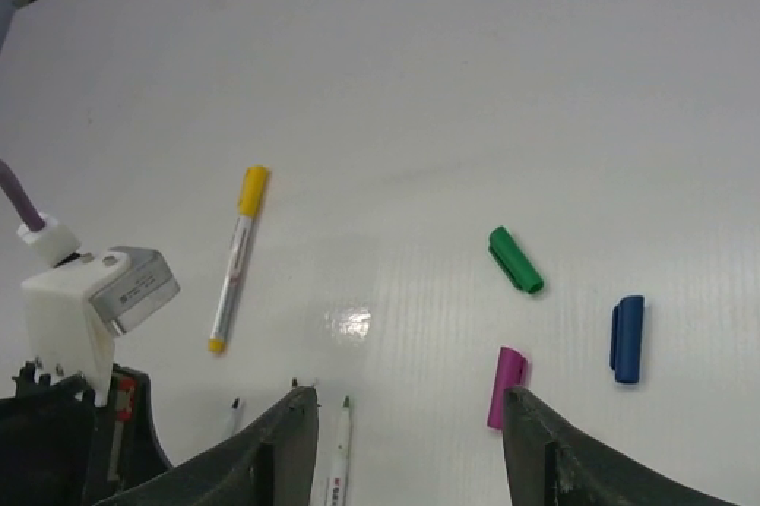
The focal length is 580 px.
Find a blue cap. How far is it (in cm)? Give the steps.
Location: (627, 338)
Edge pixels: (624, 384), (628, 296)
Apparent size = sqrt((628 - 624)^2 + (384 - 296)^2) = 88 px
True size: about 4.2 cm
Depth = focal length * true size / apparent size = 580 * 4.2 / 88 = 27.7 cm
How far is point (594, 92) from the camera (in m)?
0.326
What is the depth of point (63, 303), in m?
0.244
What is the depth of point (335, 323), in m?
0.357
